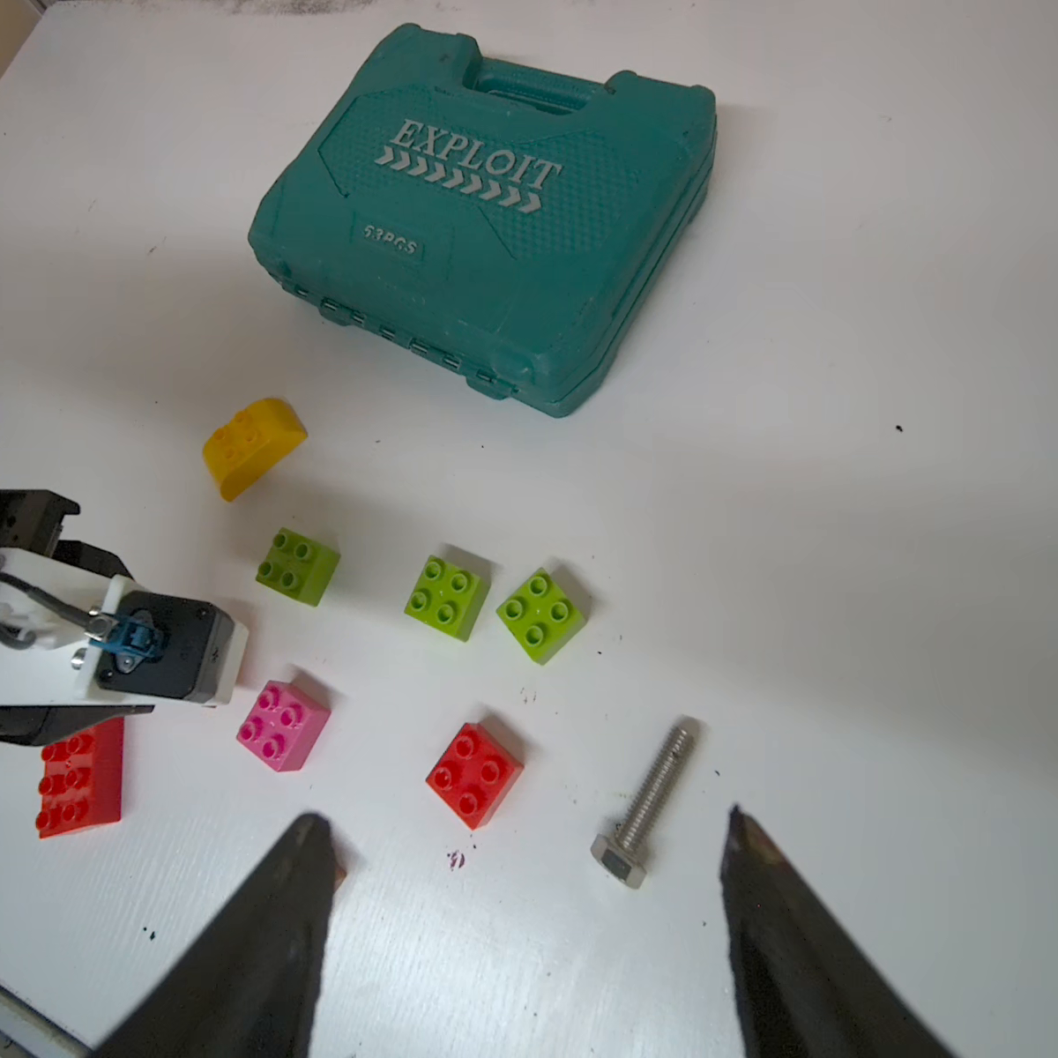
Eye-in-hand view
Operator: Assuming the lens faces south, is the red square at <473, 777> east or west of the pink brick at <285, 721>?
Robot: west
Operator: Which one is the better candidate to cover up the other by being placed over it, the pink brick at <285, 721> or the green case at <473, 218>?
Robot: the green case
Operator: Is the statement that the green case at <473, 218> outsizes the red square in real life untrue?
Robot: no
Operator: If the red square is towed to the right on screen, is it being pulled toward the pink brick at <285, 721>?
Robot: no
